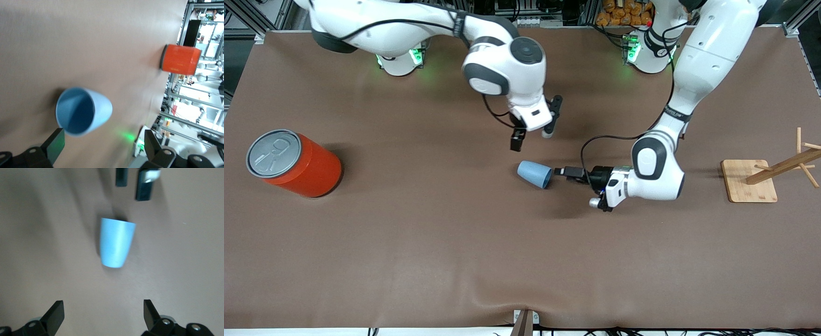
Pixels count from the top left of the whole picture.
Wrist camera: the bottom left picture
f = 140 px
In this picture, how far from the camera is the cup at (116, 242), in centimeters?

about 29.4 centimeters

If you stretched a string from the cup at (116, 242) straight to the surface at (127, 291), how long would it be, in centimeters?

about 15.5 centimeters

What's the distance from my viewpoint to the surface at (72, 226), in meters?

about 0.334 meters

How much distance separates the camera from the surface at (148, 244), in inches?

about 14.0 inches

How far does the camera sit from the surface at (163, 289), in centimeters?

about 38.0 centimeters

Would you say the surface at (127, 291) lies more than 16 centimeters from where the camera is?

yep

